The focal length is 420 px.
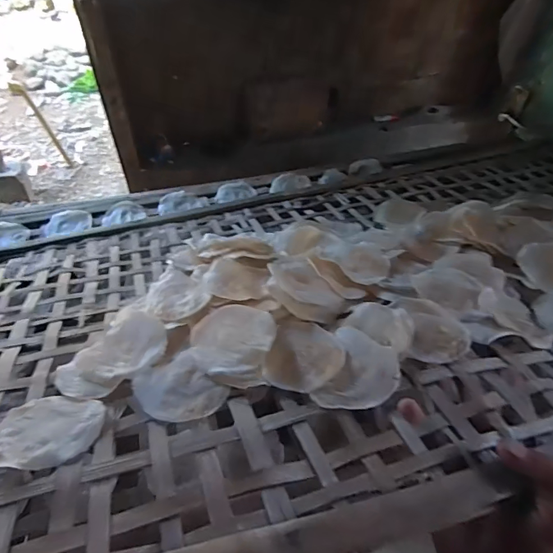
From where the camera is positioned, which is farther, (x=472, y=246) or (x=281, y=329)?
(x=472, y=246)

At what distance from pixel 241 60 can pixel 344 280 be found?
2.853ft

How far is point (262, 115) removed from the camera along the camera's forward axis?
1135 millimetres

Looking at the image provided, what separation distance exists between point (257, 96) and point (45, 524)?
1.07m

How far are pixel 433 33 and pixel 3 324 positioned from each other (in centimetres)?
122.2

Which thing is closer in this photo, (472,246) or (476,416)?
(476,416)

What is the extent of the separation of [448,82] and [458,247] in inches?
35.86

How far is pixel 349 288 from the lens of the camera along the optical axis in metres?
0.45

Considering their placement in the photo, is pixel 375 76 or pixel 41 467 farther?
pixel 375 76

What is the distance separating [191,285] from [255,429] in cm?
18.9

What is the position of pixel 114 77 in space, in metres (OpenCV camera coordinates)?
(-0.364, -0.445, 0.938)

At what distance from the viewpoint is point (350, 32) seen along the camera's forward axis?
1090 mm

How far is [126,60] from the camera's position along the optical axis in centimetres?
95.3

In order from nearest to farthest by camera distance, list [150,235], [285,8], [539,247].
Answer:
[539,247], [150,235], [285,8]

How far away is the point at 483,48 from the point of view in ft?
3.83

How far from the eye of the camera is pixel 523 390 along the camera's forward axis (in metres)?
0.36

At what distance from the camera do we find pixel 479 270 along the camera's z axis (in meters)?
0.48

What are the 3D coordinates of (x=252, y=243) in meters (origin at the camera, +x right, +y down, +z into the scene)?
(-0.032, -0.043, 0.554)

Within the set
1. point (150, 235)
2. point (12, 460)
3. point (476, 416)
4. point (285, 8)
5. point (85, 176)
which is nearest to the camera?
point (12, 460)

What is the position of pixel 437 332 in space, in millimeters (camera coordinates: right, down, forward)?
(145, 51, 392)

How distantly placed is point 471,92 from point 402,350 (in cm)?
113.6

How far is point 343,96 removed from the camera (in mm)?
1187

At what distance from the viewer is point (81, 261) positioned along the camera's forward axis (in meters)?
0.60
